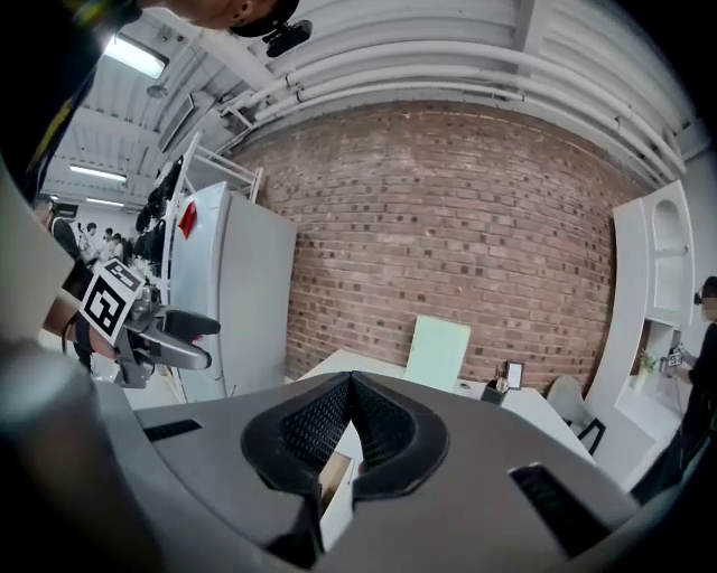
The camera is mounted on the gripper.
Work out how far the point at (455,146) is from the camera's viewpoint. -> The distance between the lens and the point at (455,146) is 73.7 cm.
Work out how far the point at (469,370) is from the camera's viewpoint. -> The distance between the lens and the point at (469,370) is 78.0 cm.
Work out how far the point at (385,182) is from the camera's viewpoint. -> The distance between the lens and the point at (385,182) is 88.1 cm.
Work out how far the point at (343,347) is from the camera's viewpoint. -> The distance between the lens and the point at (343,347) is 101.0 cm.
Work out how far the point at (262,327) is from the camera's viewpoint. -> The distance between the lens and the point at (262,327) is 85.8 cm.
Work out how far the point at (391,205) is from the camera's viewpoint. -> The distance between the lens and the point at (391,205) is 88.0 cm.
